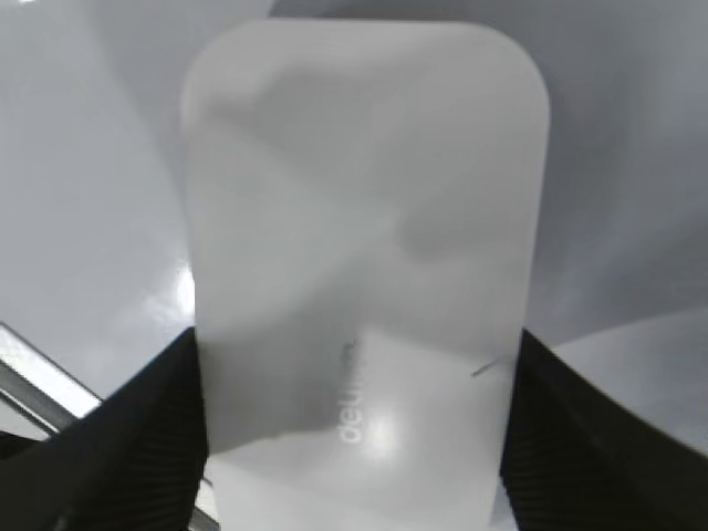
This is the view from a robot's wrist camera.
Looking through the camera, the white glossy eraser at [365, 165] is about 91 millimeters away.
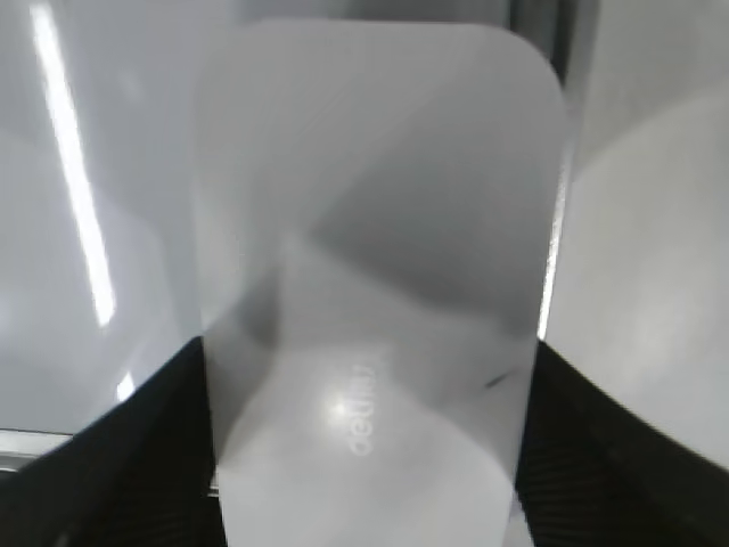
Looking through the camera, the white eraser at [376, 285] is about 95 millimeters away.
